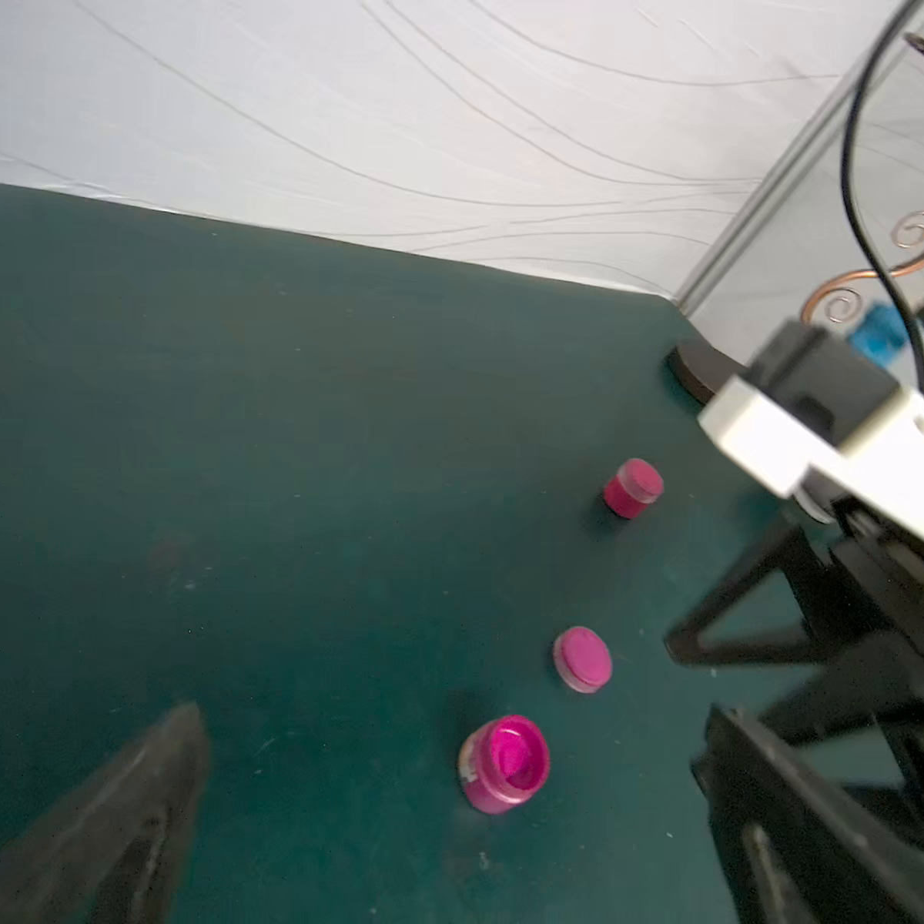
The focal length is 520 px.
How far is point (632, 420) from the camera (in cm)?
51.7
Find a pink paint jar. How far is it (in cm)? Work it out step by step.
Position in the image: (504, 752)
Edges: (462, 785), (545, 741)
Span in pixels = sqrt((545 - 462)^2 + (785 - 741)^2) = 94 px
Actual span: about 4.2 cm
Distance from the camera = focal length * actual span / span in pixels = 520 * 4.2 / 94 = 23.2 cm
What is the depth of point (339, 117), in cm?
42.5
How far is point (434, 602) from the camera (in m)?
0.295
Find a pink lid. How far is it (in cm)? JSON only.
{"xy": [582, 656], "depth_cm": 30.2}
